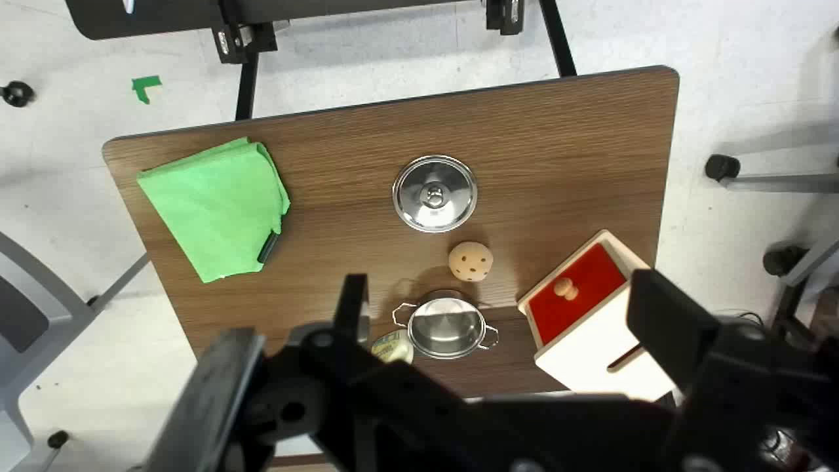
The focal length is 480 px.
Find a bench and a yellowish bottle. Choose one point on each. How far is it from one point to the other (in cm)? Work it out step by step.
Bench: at (558, 131), depth ≈ 51.9 cm
Yellowish bottle: at (395, 347), depth ≈ 65.6 cm
Offset in the image plane ≈ 32.2 cm
Depth offset = 65.6 - 51.9 = 13.7 cm
Distance = sqrt(offset in the image plane^2 + depth offset^2) = sqrt(32.2^2 + 13.7^2) = 35.0 cm
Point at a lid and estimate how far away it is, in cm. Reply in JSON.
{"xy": [436, 193], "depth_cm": 55.4}
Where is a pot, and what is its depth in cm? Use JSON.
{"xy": [448, 327], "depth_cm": 66.2}
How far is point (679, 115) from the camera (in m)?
1.206
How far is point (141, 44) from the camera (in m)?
1.146
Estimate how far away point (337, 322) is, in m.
0.123
